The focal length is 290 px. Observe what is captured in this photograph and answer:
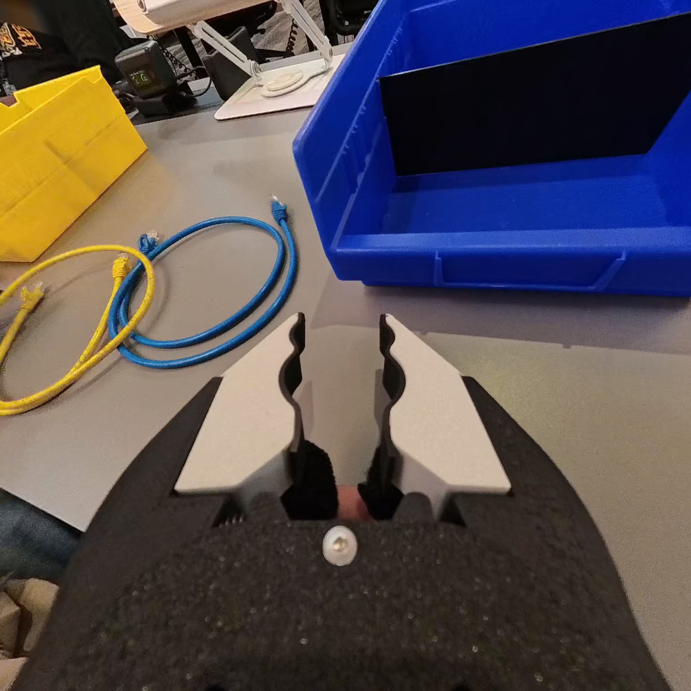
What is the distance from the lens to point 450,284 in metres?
0.167

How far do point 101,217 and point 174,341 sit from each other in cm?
31.2

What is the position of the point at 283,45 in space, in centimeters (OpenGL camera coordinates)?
(-52.0, 250.0, -241.3)

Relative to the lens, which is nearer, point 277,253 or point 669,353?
point 669,353

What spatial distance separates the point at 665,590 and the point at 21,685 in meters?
0.179

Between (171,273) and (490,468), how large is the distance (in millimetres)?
317

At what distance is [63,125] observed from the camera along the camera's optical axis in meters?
0.377

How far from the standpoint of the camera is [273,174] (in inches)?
13.39

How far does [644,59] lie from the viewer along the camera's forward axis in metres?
0.171

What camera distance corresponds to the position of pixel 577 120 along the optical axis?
20.3 centimetres

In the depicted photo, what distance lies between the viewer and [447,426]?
0.076 m

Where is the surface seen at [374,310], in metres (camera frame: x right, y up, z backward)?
(0.020, 0.024, -0.204)

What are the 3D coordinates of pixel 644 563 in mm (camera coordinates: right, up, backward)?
(114, -83, -111)

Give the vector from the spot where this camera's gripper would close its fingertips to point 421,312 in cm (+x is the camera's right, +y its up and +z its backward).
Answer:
(5.2, 0.7, -4.1)

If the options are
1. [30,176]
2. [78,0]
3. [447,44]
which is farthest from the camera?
[78,0]

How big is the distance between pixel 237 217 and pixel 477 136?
22.4 cm

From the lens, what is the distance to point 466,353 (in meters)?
0.171

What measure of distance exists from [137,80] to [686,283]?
80.8cm

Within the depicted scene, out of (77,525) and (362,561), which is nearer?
(362,561)

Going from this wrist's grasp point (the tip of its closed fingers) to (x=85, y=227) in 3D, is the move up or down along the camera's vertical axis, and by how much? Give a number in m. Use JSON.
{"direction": "up", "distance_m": 0.144}

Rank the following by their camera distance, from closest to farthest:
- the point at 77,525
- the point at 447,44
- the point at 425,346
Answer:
the point at 425,346
the point at 77,525
the point at 447,44

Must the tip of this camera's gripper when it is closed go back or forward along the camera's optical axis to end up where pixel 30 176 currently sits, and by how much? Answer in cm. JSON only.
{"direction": "forward", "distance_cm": 20.3}

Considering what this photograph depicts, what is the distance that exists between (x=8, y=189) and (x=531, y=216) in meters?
0.551

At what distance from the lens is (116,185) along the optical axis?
441 mm

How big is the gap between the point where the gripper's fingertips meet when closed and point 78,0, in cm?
159.8

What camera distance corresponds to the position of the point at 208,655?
0.039 m

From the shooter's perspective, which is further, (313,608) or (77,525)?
(77,525)
